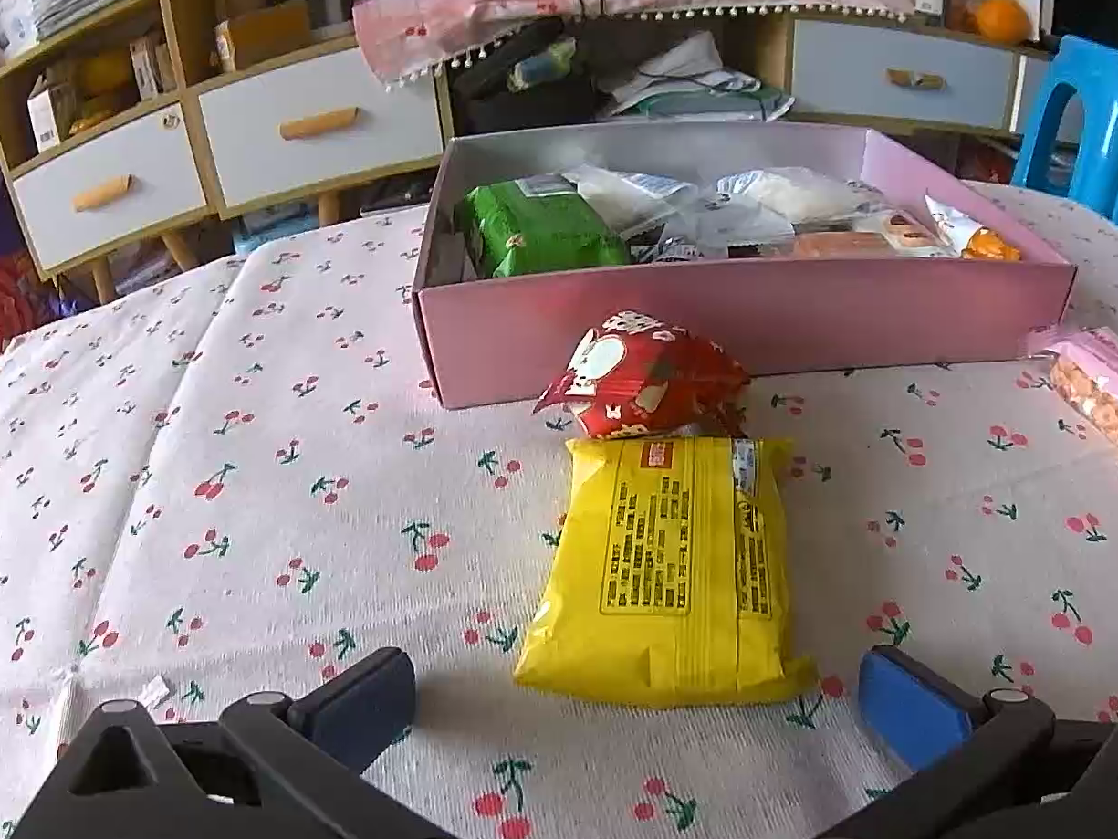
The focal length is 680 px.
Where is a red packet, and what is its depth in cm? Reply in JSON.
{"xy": [642, 374], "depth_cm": 16.2}
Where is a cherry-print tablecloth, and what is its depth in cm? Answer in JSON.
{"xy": [185, 447], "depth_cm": 21.2}
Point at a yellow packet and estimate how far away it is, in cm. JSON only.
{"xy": [673, 575], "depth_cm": 14.1}
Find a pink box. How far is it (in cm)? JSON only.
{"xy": [733, 319], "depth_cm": 21.3}
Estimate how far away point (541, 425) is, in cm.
21.0
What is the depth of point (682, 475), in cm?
16.2
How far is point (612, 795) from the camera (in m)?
0.128
